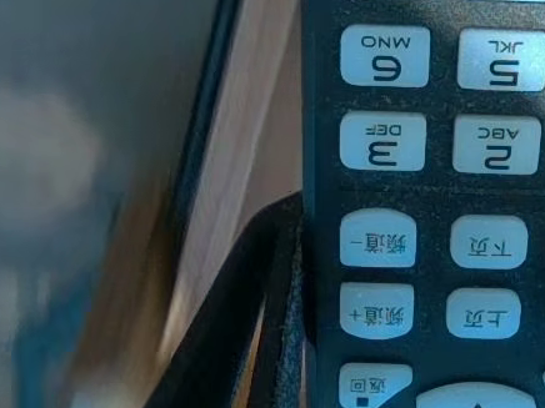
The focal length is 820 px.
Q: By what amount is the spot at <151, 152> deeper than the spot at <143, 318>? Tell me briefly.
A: 57.9 centimeters more distance.
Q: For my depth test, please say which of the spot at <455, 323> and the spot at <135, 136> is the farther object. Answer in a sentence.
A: The spot at <135, 136> lies farther out.
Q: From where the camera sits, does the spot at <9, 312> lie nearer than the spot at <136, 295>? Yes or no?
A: no
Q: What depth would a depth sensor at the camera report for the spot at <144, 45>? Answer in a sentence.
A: The depth is 79.7 centimeters.
